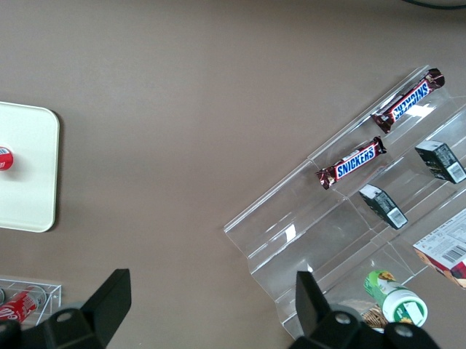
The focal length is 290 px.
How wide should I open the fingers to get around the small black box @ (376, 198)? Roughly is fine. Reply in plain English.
A grasp on the small black box @ (376, 198) requires a jaw opening of about 36 mm.
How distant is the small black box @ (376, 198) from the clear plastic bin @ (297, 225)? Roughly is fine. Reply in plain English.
The distance separating the clear plastic bin @ (297, 225) and the small black box @ (376, 198) is roughly 179 mm.
